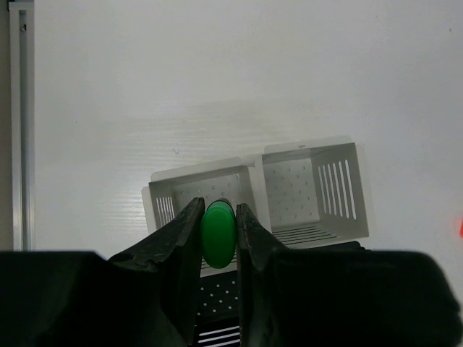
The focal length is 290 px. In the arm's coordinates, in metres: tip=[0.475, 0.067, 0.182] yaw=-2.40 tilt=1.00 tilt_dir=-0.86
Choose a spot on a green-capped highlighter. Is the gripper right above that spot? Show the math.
Green-capped highlighter: at (218, 223)
Where the gripper would land: (220, 207)
Gap right in the image ~ -0.001 m
Gap up in the image ~ -0.007 m
Image right, in the arm's axes = (cos(yaw), sin(yaw)) = (cos(-2.40), sin(-2.40)) = (-0.737, -0.675)
Image up, in the arm's axes = (-sin(yaw), cos(yaw)) = (0.675, -0.737)
Move = gap right * image right + gap up * image up = -0.001 * (-0.737, -0.675) + (-0.007) * (0.675, -0.737) = (-0.004, 0.006) m
New position = tip + move = (0.475, 0.067) + (-0.004, 0.006) = (0.471, 0.073) m
Length of the move = sqrt((-0.004)**2 + 0.006**2) = 0.007 m
Lined up (within 0.02 m)? 0.007 < 0.02, so yes
